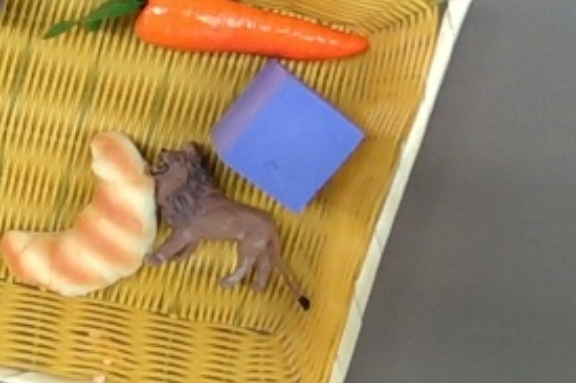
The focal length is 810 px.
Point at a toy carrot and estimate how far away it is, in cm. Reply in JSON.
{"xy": [181, 17], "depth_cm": 47.3}
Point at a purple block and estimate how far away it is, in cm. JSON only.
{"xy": [283, 134], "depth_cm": 46.2}
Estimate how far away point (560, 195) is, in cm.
53.8
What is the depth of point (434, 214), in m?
0.541
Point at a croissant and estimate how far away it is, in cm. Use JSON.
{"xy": [101, 250], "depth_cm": 50.6}
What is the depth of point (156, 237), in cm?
53.2
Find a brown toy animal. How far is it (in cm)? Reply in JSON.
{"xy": [200, 212], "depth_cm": 50.6}
